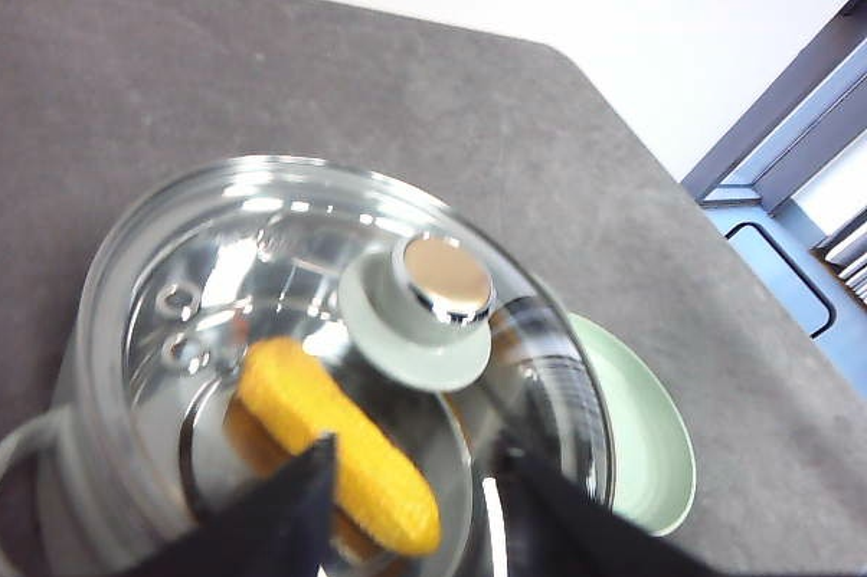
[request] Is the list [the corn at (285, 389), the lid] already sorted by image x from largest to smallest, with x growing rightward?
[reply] no
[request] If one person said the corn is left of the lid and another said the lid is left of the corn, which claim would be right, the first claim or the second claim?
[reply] the first claim
